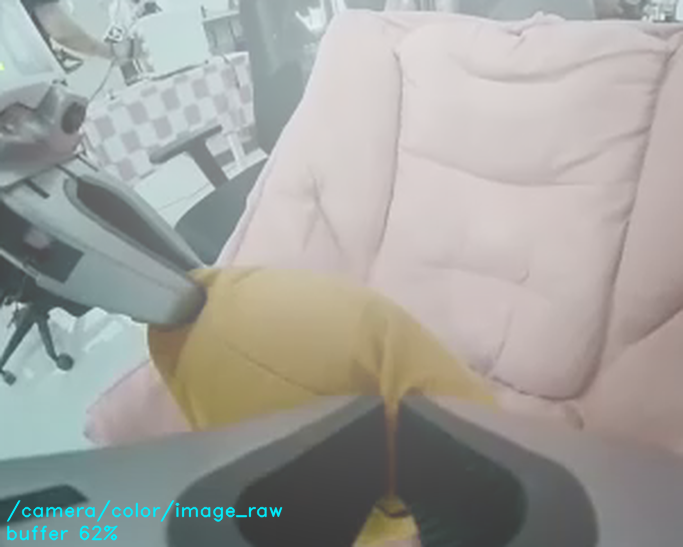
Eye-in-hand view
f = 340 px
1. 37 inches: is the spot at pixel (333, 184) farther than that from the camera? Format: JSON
{"estimate": false}
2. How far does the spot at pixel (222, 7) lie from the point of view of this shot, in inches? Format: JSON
{"estimate_in": 131.0}
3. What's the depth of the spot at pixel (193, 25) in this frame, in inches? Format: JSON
{"estimate_in": 46.6}
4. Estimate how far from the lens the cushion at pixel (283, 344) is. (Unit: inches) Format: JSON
{"estimate_in": 5.4}
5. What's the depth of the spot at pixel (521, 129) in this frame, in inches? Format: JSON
{"estimate_in": 14.5}
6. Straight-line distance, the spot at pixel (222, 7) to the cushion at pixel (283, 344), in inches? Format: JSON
{"estimate_in": 186.5}
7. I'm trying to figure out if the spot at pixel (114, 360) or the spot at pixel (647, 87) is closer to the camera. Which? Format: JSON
{"estimate": "spot at pixel (647, 87)"}
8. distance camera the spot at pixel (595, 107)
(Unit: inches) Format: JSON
{"estimate_in": 12.0}
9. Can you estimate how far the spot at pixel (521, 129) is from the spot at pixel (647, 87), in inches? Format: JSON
{"estimate_in": 6.6}
